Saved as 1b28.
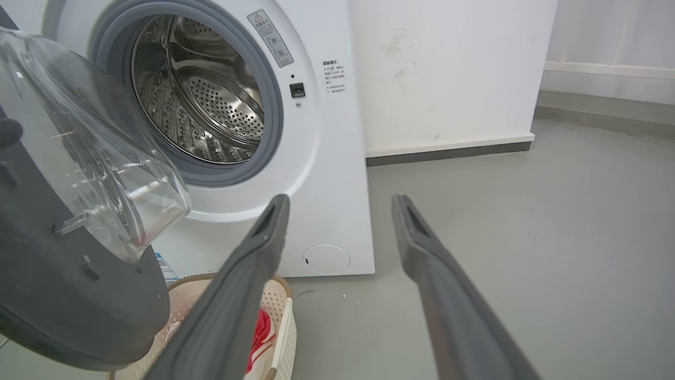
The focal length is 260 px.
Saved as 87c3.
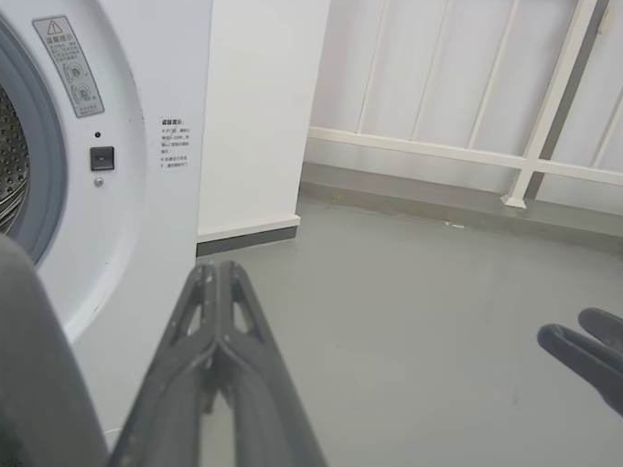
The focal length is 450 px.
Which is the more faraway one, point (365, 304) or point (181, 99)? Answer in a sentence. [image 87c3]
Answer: Of point (365, 304) and point (181, 99), the one sitting further away is point (365, 304).
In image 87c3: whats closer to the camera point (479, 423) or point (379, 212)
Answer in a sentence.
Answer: Between point (479, 423) and point (379, 212), the one that comes first in depth is point (479, 423).
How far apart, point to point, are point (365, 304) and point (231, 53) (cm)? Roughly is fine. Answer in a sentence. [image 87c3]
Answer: The estimated distance from point (231, 53) to point (365, 304) is 69 centimetres.
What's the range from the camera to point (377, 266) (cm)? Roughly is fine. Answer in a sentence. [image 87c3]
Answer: Point (377, 266) appears at a camera distance of 133 centimetres.
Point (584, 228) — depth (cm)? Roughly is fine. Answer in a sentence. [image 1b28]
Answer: The depth of point (584, 228) is 69 centimetres.
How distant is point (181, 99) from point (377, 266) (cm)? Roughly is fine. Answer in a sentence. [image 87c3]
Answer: distance from point (377, 266) to point (181, 99) is roughly 100 centimetres
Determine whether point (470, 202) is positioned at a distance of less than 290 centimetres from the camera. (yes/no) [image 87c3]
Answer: yes
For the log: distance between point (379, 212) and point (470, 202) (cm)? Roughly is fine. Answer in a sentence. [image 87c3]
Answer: The Euclidean distance from point (379, 212) to point (470, 202) measures 38 centimetres.
